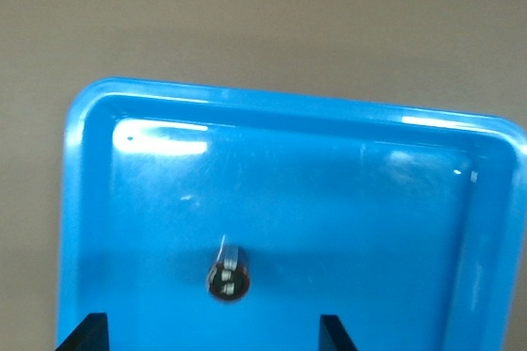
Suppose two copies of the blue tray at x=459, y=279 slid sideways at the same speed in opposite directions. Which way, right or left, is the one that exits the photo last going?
Left.

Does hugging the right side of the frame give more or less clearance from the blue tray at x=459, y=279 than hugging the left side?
Less.

